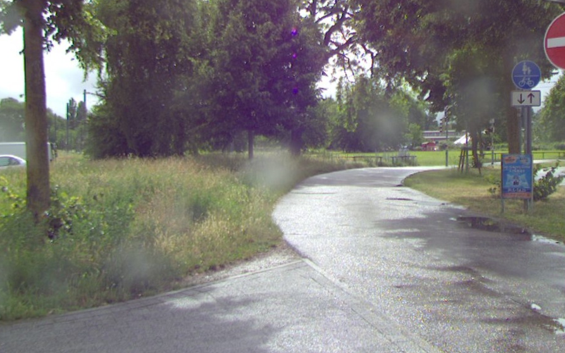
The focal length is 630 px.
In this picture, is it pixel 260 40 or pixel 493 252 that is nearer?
pixel 493 252

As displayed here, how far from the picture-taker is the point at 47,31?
10.0 m

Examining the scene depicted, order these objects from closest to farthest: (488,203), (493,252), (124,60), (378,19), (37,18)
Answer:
1. (493,252)
2. (37,18)
3. (488,203)
4. (378,19)
5. (124,60)

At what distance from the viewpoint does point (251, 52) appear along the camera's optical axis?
26.5 m

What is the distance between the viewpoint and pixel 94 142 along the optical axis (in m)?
33.2

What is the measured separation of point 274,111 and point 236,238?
1711 centimetres

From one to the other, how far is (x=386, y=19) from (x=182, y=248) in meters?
9.78

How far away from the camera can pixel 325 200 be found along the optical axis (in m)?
15.5

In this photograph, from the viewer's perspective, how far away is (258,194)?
1404 cm

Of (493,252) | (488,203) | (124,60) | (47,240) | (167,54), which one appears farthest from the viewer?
(124,60)

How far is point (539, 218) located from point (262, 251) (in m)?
5.82

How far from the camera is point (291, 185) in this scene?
1961 cm

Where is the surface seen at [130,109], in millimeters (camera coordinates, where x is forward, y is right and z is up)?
(30828, -7482, 3178)

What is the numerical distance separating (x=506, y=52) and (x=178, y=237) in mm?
10770

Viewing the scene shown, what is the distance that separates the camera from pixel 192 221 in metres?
10.6

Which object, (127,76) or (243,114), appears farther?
(127,76)

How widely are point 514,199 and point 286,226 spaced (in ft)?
22.8

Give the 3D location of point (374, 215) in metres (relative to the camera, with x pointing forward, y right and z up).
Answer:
(12.37, 1.82, -0.73)

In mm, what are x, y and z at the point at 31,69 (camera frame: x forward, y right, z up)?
(9197, -3678, 1506)

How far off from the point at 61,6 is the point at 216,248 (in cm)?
477

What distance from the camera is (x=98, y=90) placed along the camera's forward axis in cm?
3420

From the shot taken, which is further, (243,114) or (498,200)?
(243,114)

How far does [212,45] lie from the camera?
91.8 ft
